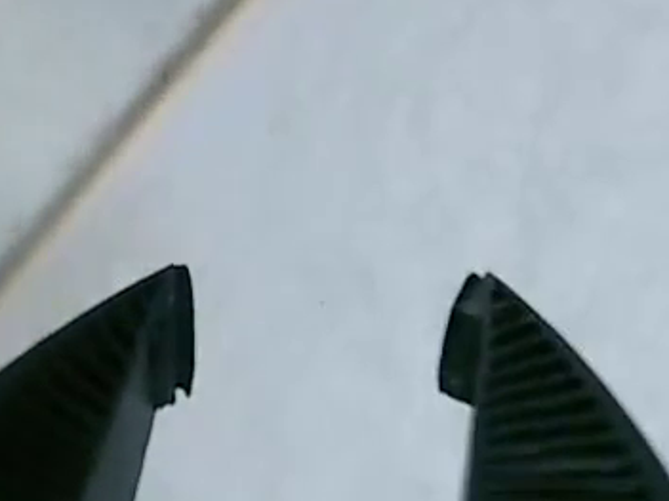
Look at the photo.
Prompt: Where along the depth axis is the point at (597, 6), counting from the camera in cm? Use a full sentence.
Response: The distance between the lens and the point at (597, 6) is 19.6 centimetres.

Prompt: how far is it the point at (443, 406) to the point at (115, 353)
In cm, please. Use a full sentence.
Response: The estimated distance from the point at (115, 353) to the point at (443, 406) is 13.5 centimetres.

Prompt: camera to the point at (563, 79) distance pls
In cm, please. Use a full sentence.
Response: The image puts the point at (563, 79) at a depth of 20.2 centimetres.

Prompt: How far away does the point at (21, 475) sit from the point where this was shot in cm? Use a full sentence.
Response: Judging by eye, the point at (21, 475) is 9.1 centimetres from the camera.

Prompt: Quick check: how far is the point at (416, 82) from the point at (597, 6) in cm? Use a full sentence.
Response: As the crow flies, the point at (416, 82) to the point at (597, 6) is 4.3 centimetres.

Prompt: Distance from camera to the point at (408, 63) minus distance to the point at (115, 353): what is it in cm? Use a full sentence.
Response: The additional distance from the camera to the point at (408, 63), beyond the point at (115, 353), is 8.4 centimetres.

